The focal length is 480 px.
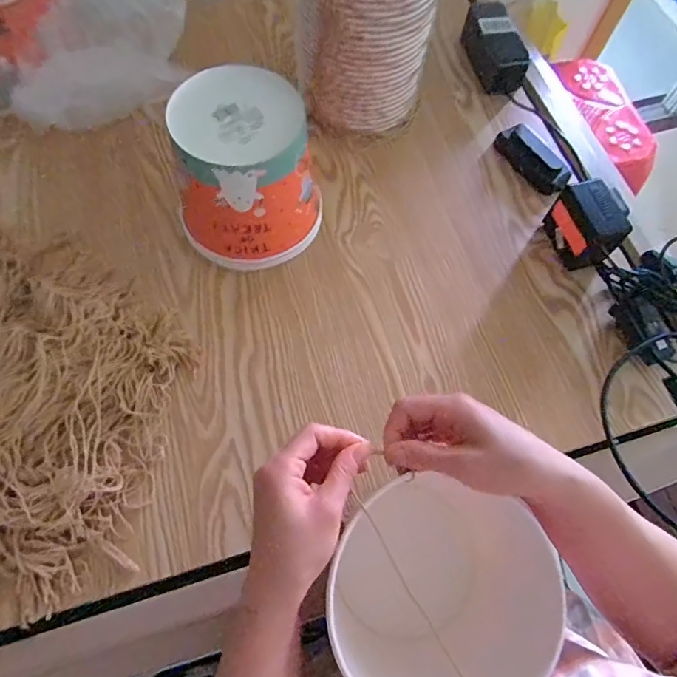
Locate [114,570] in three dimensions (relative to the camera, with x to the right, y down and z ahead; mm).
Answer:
(-200, 207, 428)

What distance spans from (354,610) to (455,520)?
0.403 ft

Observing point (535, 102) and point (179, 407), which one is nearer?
point (179, 407)

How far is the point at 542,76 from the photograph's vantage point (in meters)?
0.733

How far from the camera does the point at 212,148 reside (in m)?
0.445

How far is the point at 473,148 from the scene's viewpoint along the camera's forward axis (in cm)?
64.6

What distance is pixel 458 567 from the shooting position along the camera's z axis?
0.444 m

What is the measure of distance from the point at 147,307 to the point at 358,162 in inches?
12.64

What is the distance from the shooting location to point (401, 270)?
0.571m

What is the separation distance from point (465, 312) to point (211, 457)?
31.7cm

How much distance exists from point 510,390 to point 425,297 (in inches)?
5.50

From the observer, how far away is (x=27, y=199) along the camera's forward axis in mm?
579

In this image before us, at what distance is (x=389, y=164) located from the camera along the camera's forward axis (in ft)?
2.050

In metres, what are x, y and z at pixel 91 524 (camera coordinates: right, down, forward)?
(-0.223, 0.168, 0.433)

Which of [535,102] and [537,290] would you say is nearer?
[537,290]

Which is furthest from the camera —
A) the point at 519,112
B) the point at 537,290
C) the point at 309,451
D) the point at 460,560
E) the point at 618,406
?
the point at 519,112

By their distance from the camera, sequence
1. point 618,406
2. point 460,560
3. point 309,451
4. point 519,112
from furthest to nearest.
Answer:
point 519,112, point 618,406, point 460,560, point 309,451

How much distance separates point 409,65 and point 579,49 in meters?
0.996

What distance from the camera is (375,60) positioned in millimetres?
557

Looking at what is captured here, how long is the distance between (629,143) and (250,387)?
88.0 centimetres

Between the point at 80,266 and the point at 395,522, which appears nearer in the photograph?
the point at 395,522

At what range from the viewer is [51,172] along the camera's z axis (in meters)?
0.601

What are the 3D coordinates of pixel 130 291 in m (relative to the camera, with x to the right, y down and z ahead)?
(-0.228, -0.051, 0.526)
